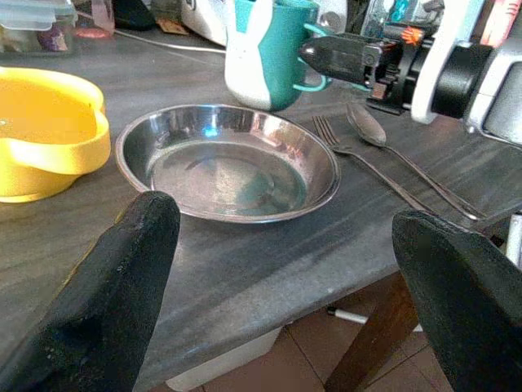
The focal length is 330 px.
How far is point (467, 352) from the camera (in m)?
0.07
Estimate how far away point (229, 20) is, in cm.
28.8
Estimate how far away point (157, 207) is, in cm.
8.7
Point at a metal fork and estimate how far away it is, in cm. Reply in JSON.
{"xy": [321, 124], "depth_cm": 37.4}
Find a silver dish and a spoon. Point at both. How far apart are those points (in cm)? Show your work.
Silver dish: at (240, 165), depth ~ 27.5 cm
Spoon: at (361, 120), depth ~ 38.7 cm
Gap in the image plane ~ 14.9 cm
Depth gap = 38.7 - 27.5 = 11.2 cm
Distance = sqrt(gap in the image plane**2 + depth gap**2) = sqrt(14.9**2 + 11.2**2) = 18.6 cm
